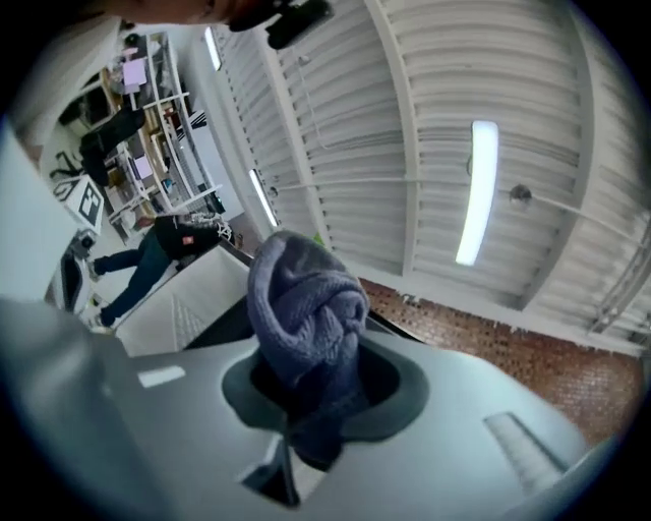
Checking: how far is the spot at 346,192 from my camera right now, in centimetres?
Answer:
203.6 centimetres from the camera.
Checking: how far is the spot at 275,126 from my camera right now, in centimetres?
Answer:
198.3 centimetres from the camera.
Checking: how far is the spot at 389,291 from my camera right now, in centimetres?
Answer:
190.6 centimetres from the camera.
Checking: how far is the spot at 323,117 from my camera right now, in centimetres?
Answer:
152.3 centimetres from the camera.
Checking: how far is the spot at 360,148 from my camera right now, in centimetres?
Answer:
153.4 centimetres from the camera.
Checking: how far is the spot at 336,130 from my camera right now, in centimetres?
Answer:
155.9 centimetres from the camera.
